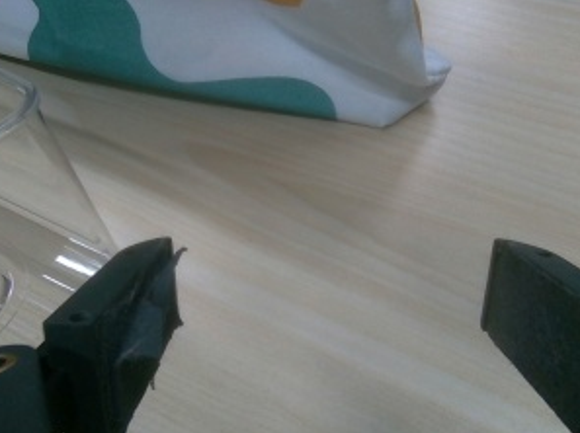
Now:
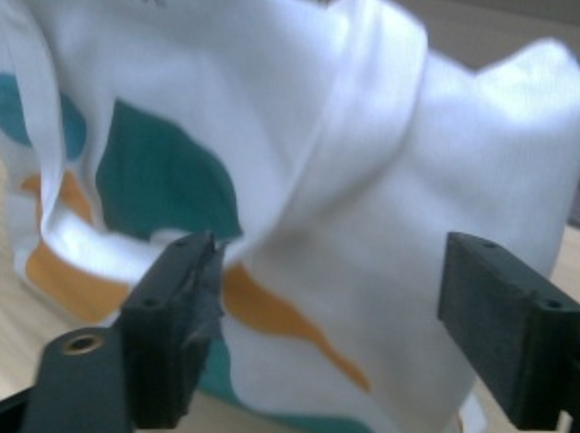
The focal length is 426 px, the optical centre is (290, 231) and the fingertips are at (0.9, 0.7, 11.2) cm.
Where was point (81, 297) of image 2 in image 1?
out of view
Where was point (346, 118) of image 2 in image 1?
out of view
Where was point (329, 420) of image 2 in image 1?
[267, 81]
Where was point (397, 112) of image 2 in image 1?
out of view
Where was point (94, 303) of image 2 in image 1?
out of view
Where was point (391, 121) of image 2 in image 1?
out of view
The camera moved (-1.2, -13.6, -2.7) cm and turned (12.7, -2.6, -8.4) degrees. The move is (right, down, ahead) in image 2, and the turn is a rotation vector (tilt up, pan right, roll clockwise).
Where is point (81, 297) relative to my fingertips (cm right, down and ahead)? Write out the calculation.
Same point in image 1: out of view, so can't triangulate
Depth ≈ 28.7 cm
Right of the camera = (x − centre x) × depth / focal length = (81 − 290) × 28.7 / 426 = -14.1 cm
Down from the camera = (y − centre y) × depth / focal length = (297 − 231) × 28.7 / 426 = 4.4 cm
From the fingertips = (right, down, depth) − fingertips = (-14.1, 4.4, 28.7) − (0.9, 0.7, 11.2) = (-15.0, 3.7, 17.5) cm
Would closing now pinch that exact spot? no
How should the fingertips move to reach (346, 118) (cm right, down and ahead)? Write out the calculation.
Same point in image 1: out of view, so can't triangulate
Depth ≈ 11.9 cm
Right of the camera = (x − centre x) × depth / focal length = (346 − 290) × 11.9 / 426 = 1.6 cm
Down from the camera = (y − centre y) × depth / focal length = (118 − 231) × 11.9 / 426 = -3.2 cm
From the fingertips = (right, down, depth) − fingertips = (1.6, -3.2, 11.9) − (0.9, 0.7, 11.2) = (0.7, -3.9, 0.7) cm
Would closing now pinch that exact spot? no
